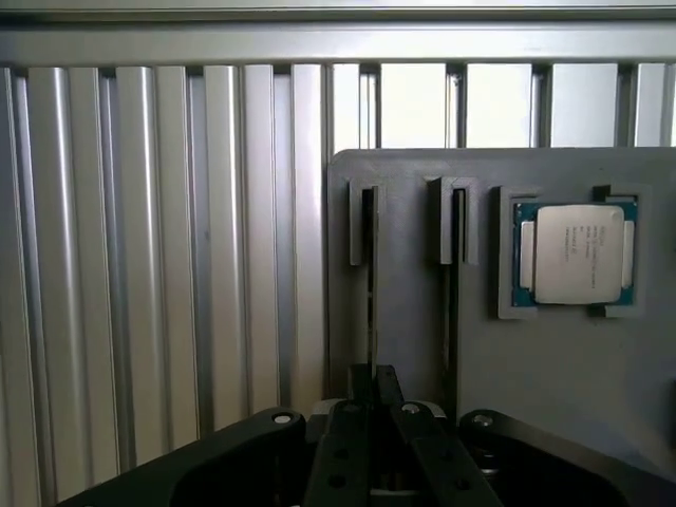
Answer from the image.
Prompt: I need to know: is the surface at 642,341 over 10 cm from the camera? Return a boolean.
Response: True

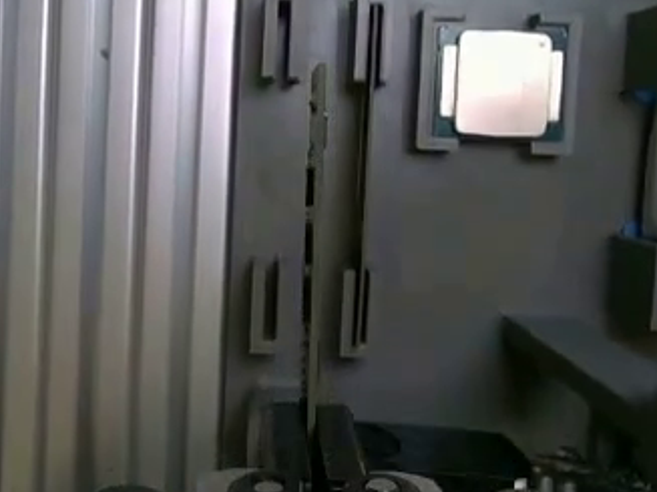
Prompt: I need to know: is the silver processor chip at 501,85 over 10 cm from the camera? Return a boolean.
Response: True

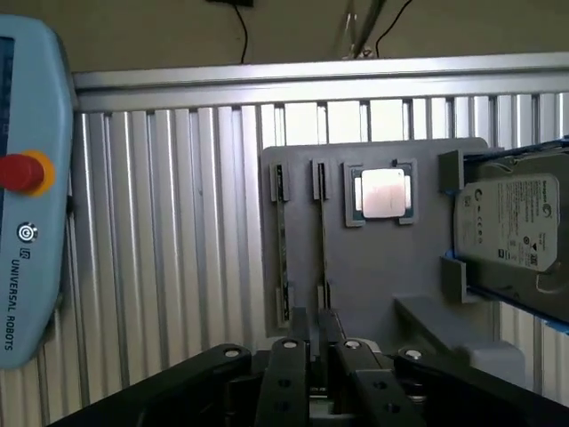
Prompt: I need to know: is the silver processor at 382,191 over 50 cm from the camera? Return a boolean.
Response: False

